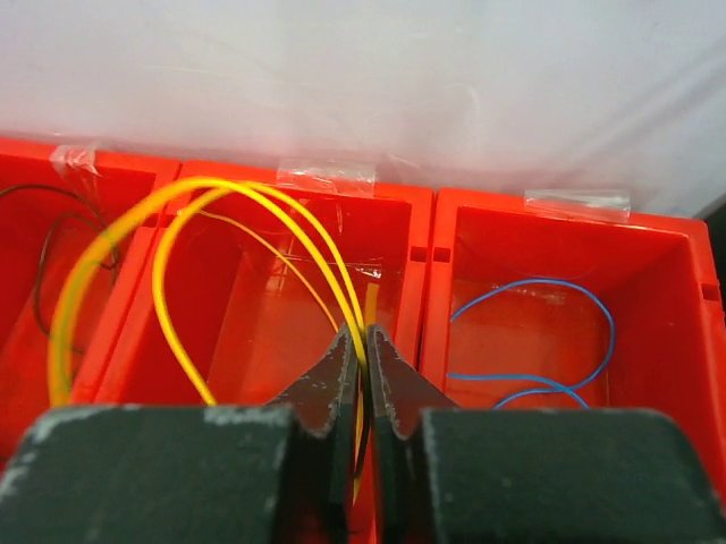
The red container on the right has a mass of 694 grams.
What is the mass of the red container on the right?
The red container on the right has a mass of 694 grams.
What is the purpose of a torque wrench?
A torque wrench is used to tighten a fastener to a specified torque.
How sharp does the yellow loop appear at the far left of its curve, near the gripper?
Blurred and out of focus.
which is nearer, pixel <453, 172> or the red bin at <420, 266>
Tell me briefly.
The red bin at <420, 266>.
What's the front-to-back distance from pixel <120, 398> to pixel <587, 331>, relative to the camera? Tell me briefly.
The gap is 8.4 cm.
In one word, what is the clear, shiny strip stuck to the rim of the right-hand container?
Tape.
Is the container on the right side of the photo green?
No, the container on the right is red.
